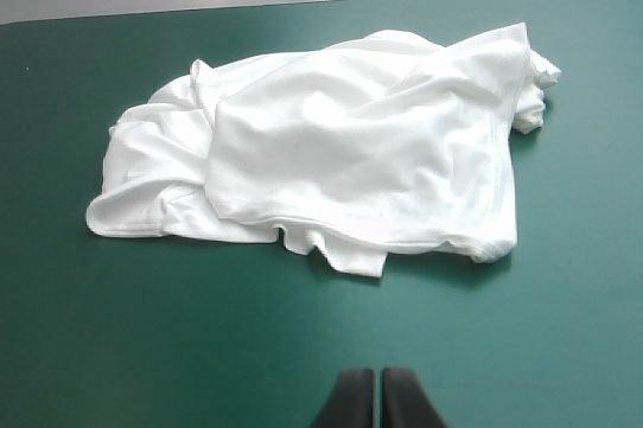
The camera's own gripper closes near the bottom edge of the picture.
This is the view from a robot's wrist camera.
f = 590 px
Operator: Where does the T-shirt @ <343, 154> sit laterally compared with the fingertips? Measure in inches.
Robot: That's 0.8 in left.
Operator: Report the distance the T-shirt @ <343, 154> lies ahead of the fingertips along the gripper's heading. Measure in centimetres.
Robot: 29.3 cm in the pointing direction.
